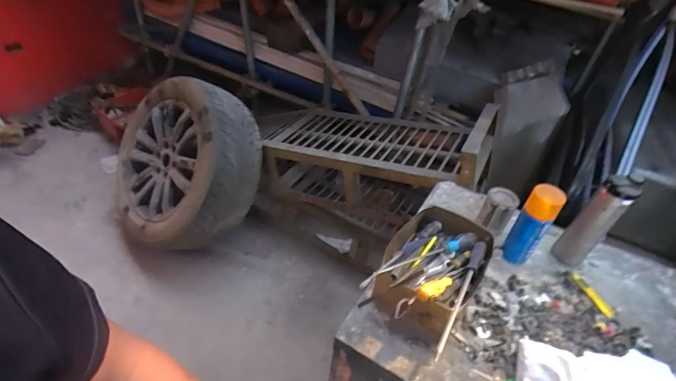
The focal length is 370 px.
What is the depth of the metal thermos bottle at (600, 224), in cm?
82.1
